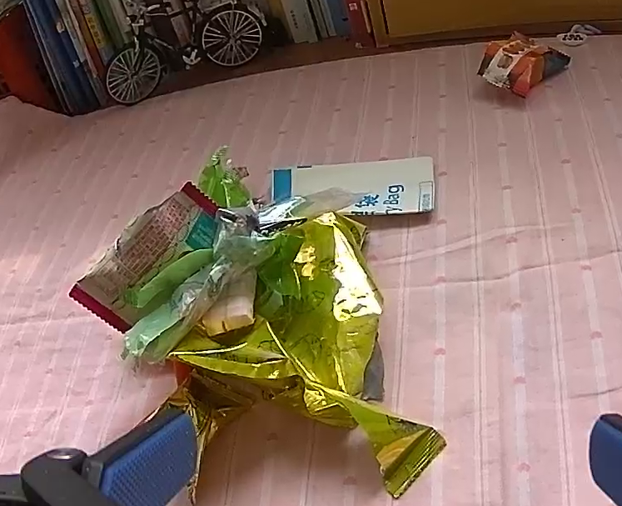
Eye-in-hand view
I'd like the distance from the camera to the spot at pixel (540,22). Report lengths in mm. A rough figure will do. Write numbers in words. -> five hundred thirty-six millimetres
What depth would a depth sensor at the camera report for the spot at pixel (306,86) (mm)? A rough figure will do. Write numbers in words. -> five hundred seventy millimetres
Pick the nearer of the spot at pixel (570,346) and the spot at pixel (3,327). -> the spot at pixel (570,346)
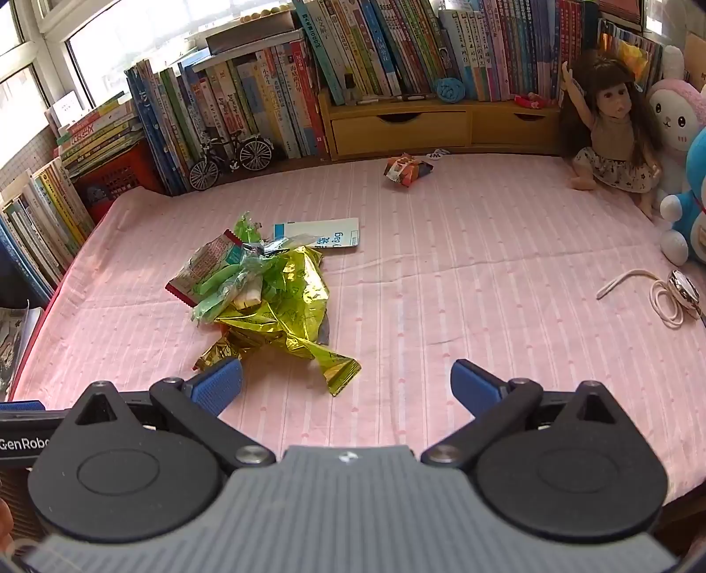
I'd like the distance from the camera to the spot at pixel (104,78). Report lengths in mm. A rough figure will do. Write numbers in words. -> six hundred forty-four millimetres
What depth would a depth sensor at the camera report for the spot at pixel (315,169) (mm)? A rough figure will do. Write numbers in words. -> five hundred seventy-two millimetres
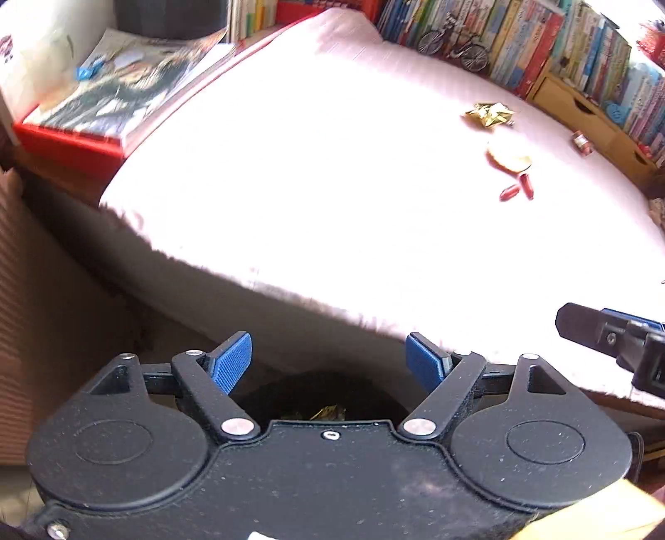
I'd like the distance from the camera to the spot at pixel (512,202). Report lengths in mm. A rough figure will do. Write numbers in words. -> three hundred twenty-two millimetres
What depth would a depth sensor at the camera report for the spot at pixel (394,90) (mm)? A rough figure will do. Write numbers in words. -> four hundred millimetres
